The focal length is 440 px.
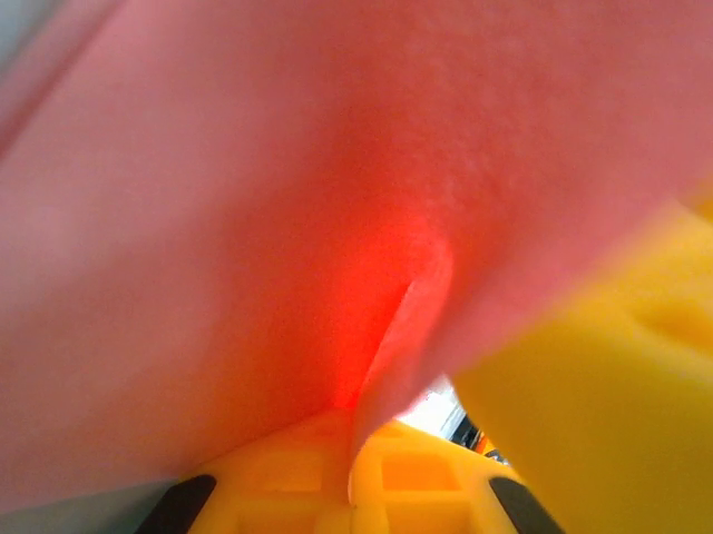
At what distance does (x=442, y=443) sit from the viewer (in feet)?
0.242

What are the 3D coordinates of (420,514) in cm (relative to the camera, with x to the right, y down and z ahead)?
(1.0, 3.3, 5.8)

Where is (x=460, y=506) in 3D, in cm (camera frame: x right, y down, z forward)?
(1.5, 3.1, 5.8)

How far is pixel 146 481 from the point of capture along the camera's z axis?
62mm

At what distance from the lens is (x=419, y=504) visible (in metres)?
0.058

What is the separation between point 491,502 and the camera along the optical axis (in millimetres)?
57

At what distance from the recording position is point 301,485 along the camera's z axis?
6.3 cm

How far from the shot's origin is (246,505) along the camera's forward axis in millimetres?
58

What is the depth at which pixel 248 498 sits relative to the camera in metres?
0.058

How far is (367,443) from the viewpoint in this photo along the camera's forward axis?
7.3cm

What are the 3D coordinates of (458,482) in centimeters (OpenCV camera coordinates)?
(1.6, 3.1, 6.3)

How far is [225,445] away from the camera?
0.074 meters

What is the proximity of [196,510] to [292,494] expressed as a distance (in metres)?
0.012
